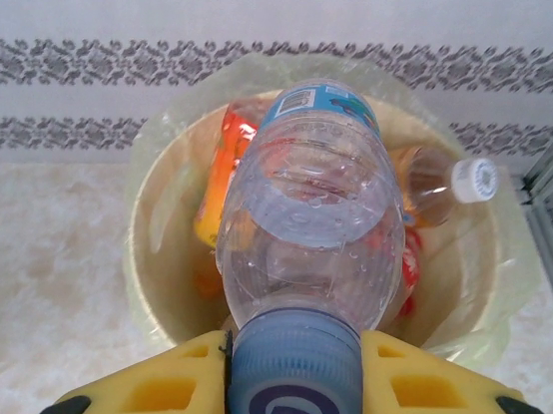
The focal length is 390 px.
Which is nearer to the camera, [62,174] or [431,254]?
[431,254]

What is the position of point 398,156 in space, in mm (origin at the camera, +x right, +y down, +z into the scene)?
(96, -40, 306)

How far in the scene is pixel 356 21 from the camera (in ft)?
1.523

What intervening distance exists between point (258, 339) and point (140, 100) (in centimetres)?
56.1

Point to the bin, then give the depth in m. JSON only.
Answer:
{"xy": [146, 222], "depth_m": 0.295}

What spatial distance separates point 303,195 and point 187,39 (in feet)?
1.441

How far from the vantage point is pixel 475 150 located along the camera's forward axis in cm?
64.2

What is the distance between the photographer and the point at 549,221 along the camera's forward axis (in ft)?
2.114

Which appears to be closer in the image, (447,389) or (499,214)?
(447,389)

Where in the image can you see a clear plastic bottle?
(312, 222)

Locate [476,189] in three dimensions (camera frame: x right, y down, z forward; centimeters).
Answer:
(13.4, -1.2, 25.7)

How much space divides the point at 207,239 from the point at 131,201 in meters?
0.085

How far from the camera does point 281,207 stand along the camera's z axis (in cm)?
12.0

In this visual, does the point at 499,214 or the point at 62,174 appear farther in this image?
the point at 62,174

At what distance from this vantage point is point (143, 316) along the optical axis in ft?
0.795

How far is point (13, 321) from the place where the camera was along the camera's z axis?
0.546 metres

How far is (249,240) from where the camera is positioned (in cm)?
11.9

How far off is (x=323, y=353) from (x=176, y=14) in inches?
18.99

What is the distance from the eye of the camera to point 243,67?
1.143 ft
